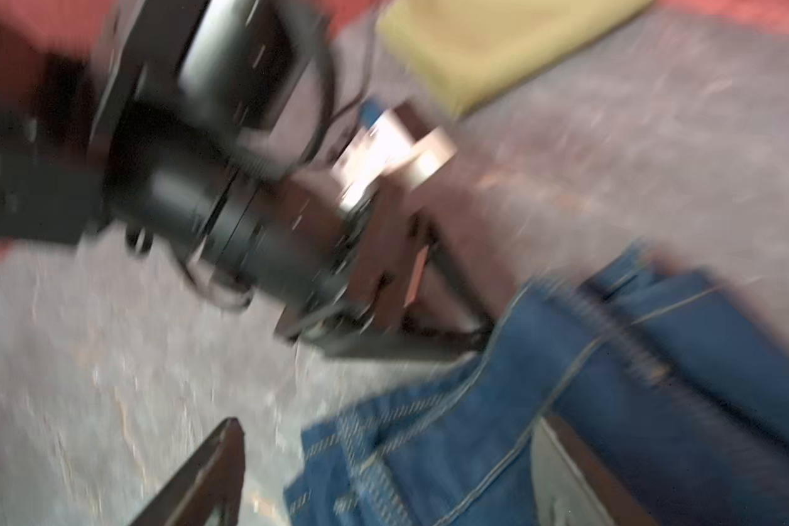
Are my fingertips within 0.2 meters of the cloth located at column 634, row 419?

Yes.

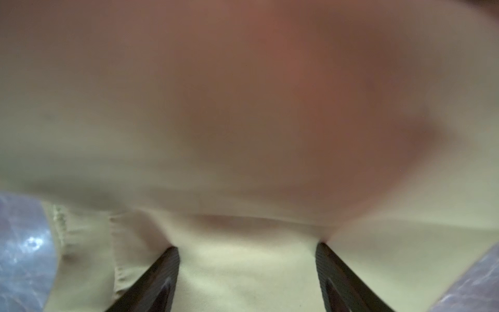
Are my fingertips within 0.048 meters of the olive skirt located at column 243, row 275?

Yes.

